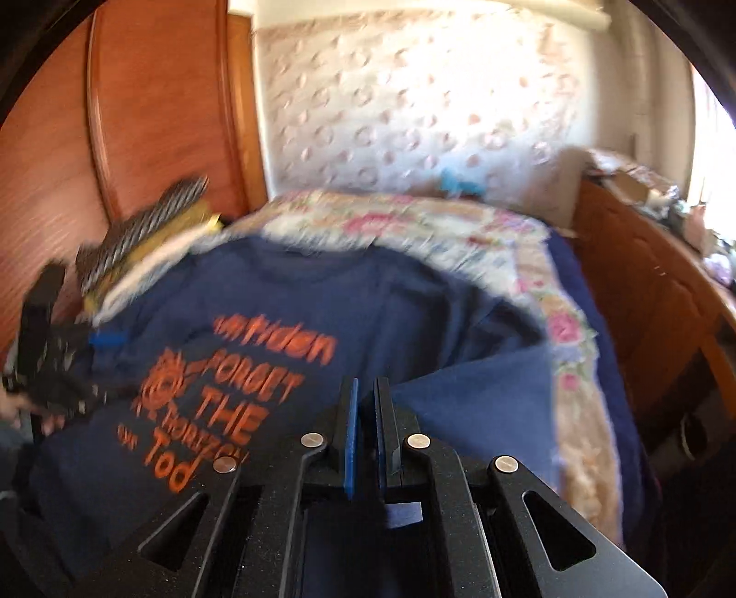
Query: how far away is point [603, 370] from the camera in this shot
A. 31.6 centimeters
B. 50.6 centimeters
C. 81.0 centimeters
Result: B
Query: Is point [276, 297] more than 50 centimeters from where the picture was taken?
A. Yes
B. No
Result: B
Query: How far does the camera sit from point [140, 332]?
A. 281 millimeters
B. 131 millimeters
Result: A
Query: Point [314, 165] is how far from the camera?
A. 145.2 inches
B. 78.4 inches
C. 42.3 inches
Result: B
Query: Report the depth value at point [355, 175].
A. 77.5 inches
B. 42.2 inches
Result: A
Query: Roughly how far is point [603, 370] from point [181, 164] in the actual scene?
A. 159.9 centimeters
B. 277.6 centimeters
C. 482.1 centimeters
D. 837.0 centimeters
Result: A
